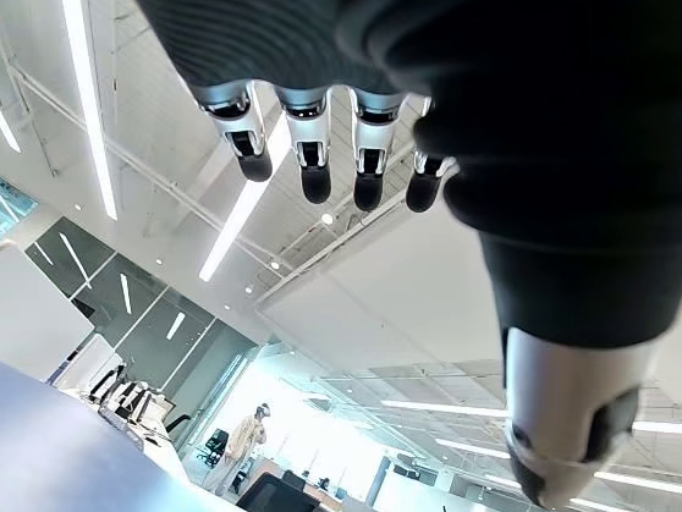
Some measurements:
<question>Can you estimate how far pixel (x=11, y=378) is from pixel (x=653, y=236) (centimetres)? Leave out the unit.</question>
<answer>40.9</answer>
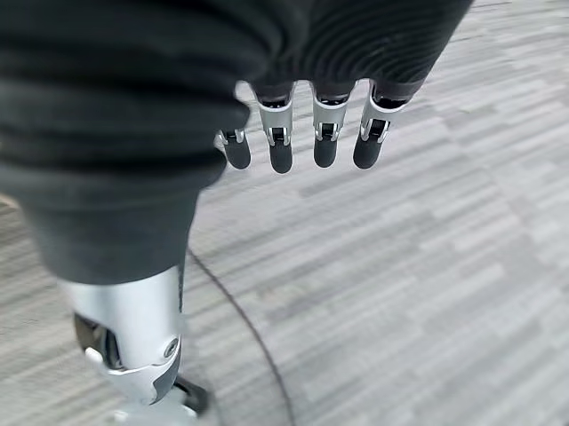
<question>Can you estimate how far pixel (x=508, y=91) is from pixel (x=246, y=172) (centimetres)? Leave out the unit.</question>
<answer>91.1</answer>
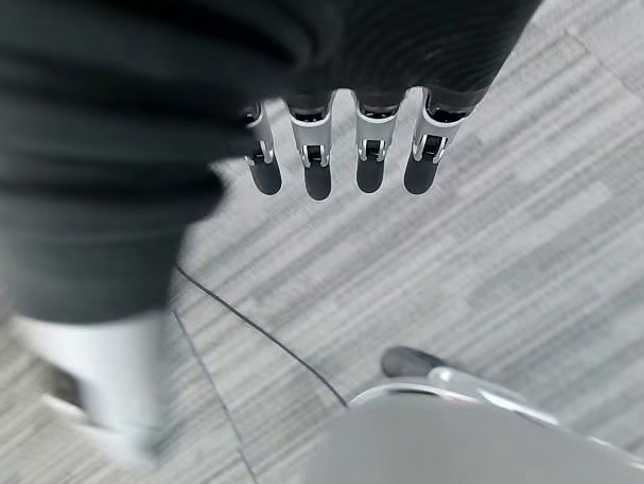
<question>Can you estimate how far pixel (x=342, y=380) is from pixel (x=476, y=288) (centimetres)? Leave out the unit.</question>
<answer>28.1</answer>
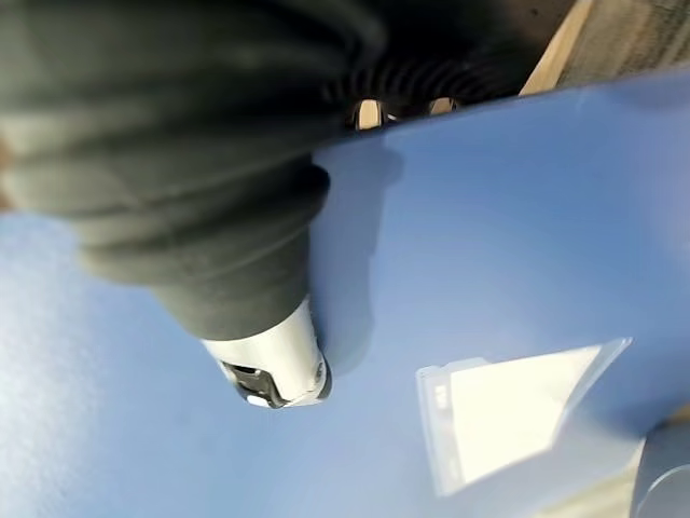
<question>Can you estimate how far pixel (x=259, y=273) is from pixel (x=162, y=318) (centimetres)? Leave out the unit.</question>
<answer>4.6</answer>
